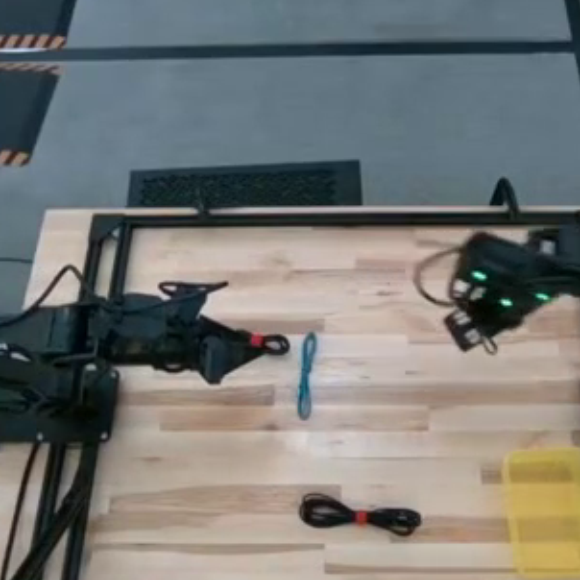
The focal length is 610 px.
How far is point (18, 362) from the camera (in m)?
0.873
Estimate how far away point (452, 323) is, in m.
0.811
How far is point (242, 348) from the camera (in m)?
0.830
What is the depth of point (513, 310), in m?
0.798
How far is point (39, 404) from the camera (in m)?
0.901
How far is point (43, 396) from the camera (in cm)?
88.1
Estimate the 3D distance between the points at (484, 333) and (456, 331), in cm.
4.0
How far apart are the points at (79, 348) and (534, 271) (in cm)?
55.2
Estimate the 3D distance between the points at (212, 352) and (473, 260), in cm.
33.8
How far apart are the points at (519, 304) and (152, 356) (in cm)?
47.6
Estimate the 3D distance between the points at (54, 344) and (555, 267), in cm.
59.2
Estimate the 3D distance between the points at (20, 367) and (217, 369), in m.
0.323
